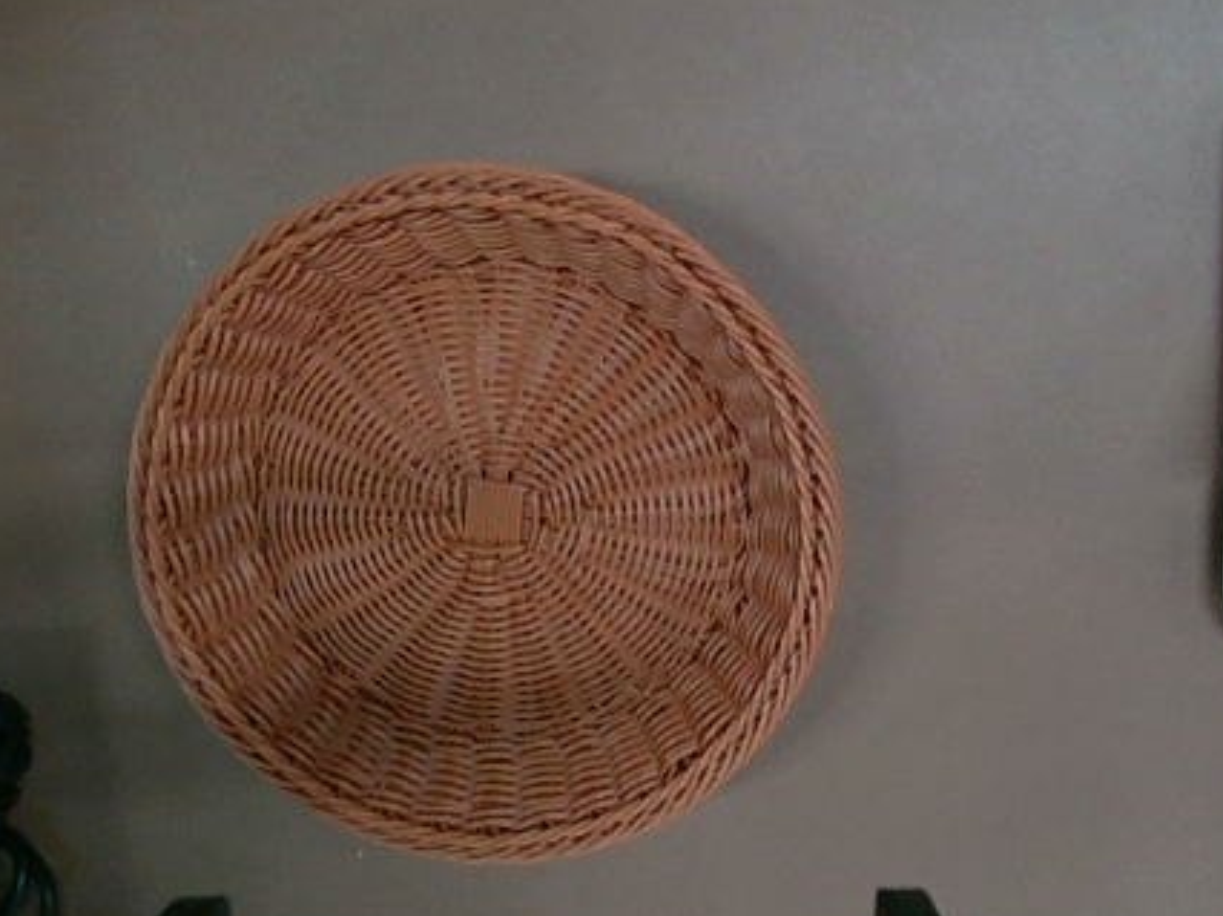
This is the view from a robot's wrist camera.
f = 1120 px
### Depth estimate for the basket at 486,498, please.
Somewhere near 50 cm.

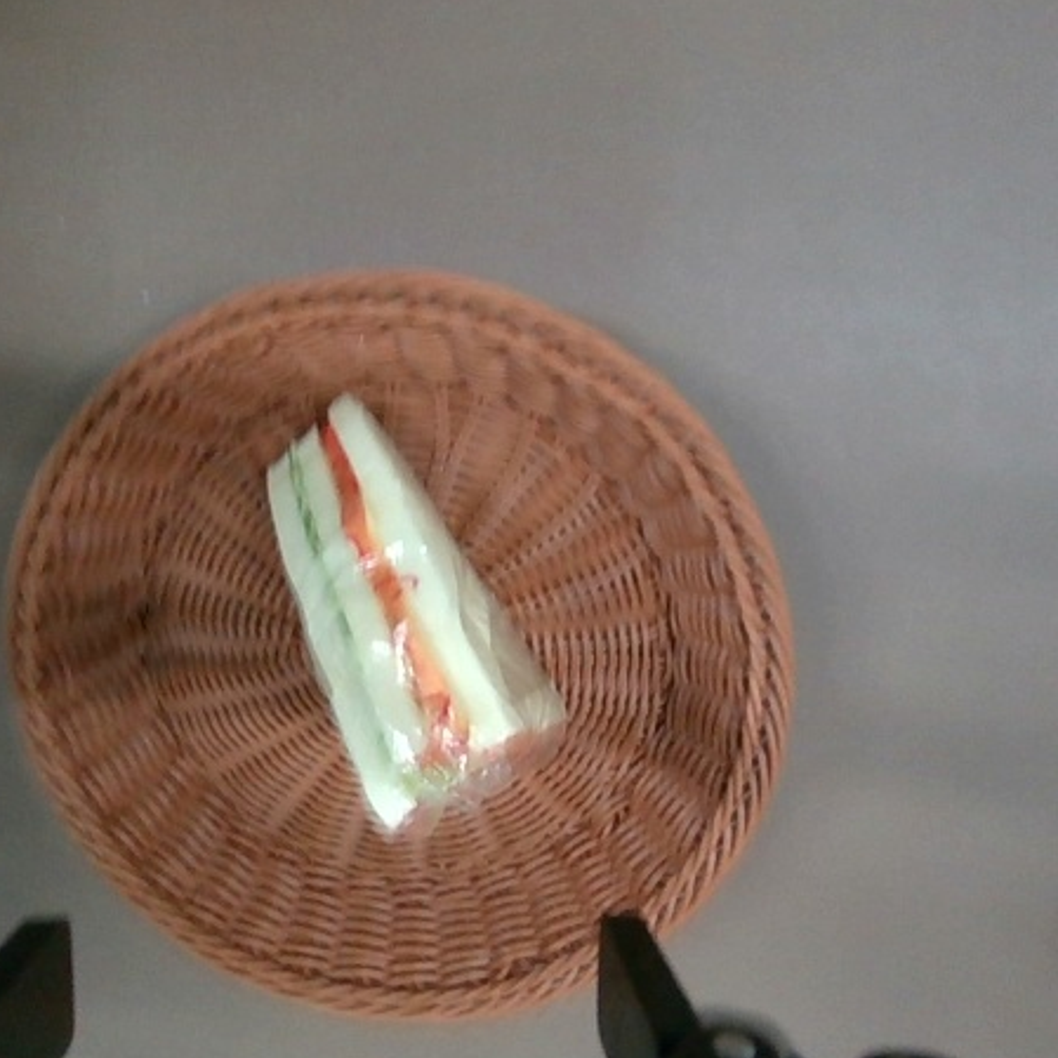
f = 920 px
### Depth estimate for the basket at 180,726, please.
Somewhere near 40 cm.

